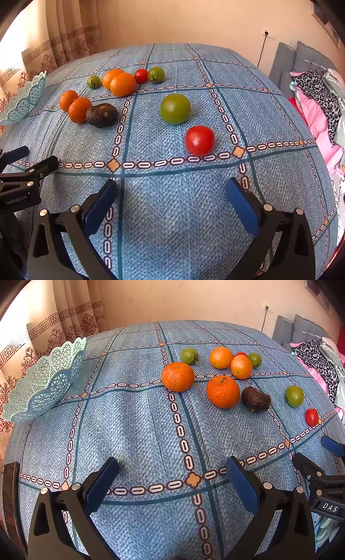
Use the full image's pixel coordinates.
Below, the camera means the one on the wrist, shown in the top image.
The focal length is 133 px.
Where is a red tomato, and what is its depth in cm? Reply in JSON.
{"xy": [199, 140], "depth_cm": 11.1}
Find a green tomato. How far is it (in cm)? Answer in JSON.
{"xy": [175, 109], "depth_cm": 13.0}
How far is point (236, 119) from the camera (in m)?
0.146
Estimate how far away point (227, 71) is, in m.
0.237
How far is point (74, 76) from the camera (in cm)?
25.9
